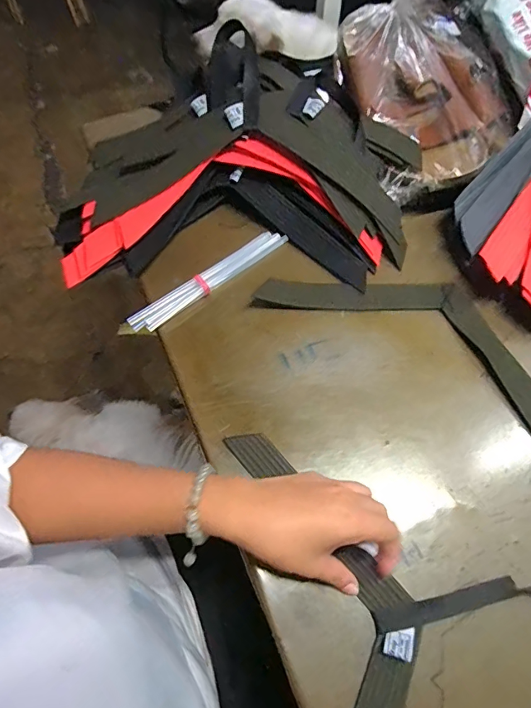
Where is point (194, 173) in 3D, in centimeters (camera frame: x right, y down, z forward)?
(-7.4, -18.8, 46.6)

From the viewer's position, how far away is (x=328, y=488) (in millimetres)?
315

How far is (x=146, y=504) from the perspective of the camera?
325 millimetres

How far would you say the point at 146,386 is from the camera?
1.191m

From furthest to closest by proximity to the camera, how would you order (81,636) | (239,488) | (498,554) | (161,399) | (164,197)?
(161,399)
(164,197)
(498,554)
(239,488)
(81,636)

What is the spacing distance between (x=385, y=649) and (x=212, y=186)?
475 mm

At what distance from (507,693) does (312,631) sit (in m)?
0.152

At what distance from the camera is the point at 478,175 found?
461mm

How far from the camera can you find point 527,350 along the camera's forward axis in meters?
0.437

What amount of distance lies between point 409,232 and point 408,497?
295 mm

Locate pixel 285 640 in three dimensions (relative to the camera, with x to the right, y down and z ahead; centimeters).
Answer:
(1.5, 22.3, 32.0)

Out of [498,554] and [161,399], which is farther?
[161,399]

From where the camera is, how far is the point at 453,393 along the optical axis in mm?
417

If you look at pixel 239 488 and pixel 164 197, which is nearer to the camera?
pixel 239 488

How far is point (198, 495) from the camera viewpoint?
0.295m

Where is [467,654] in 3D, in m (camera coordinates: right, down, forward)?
(0.156, 0.233, 0.314)

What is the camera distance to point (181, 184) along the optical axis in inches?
18.37

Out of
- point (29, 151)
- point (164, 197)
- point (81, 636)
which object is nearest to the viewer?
point (81, 636)

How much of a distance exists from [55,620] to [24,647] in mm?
22

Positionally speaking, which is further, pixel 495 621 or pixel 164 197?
pixel 164 197

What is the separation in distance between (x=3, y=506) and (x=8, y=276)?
54.37 inches

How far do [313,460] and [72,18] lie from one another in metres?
2.722

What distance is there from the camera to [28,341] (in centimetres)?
126.4
